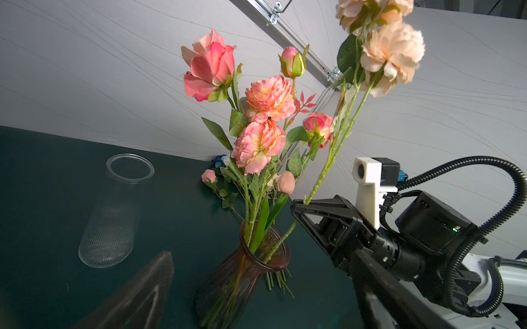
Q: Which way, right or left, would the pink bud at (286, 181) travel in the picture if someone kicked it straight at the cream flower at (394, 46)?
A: right
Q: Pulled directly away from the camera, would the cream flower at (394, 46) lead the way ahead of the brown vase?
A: no
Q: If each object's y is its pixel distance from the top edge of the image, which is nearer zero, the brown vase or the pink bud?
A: the pink bud
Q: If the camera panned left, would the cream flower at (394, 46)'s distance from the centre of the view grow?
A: yes
